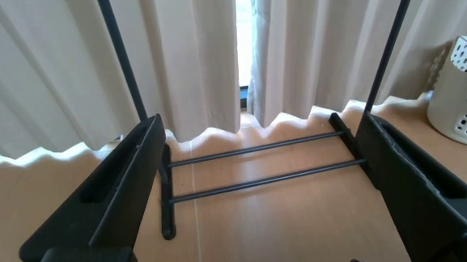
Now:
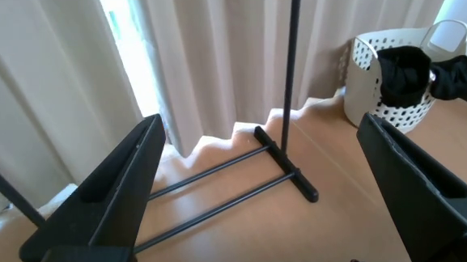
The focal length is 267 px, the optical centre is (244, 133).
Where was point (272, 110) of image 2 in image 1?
[350, 101]
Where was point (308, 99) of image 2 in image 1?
[389, 97]
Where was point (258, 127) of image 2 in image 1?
[335, 113]
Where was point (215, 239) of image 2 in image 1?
[281, 200]
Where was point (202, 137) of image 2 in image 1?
[281, 113]
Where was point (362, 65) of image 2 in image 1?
[460, 66]
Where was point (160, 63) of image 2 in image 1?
[266, 34]
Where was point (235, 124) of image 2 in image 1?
[313, 107]
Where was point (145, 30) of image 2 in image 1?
[261, 3]
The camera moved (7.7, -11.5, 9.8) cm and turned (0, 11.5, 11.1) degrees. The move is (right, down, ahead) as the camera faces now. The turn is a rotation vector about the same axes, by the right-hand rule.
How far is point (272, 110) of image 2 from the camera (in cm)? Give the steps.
Same point in image 1: (350, 101)
Lens distortion: small
Corrected for the turn = (350, 101) rotated by (0, -11.5, -11.1) degrees = (285, 89)
Parallax in y = 89 - 110 = -21 px
Pixels from centre = 89 - 133 = -44 px
Depth = (focal length · move down - pixels from centre · move ahead) / parallax = (267 · (-11.5) - (-44) · 9.8) / (-21) = (-3070.5 - (-431.2)) / (-21) = -2639.3 / (-21) = 125.7 cm
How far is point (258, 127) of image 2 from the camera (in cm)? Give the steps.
Same point in image 1: (335, 113)
Lens distortion: small
Corrected for the turn = (335, 113) rotated by (0, -11.5, -11.1) degrees = (273, 103)
Parallax in y = 103 - 127 = -24 px
Pixels from centre = 103 - 133 = -30 px
Depth = (focal length · move down - pixels from centre · move ahead) / parallax = (267 · (-11.5) - (-30) · 9.8) / (-24) = (-3070.5 - (-294)) / (-24) = -2776.5 / (-24) = 115.7 cm
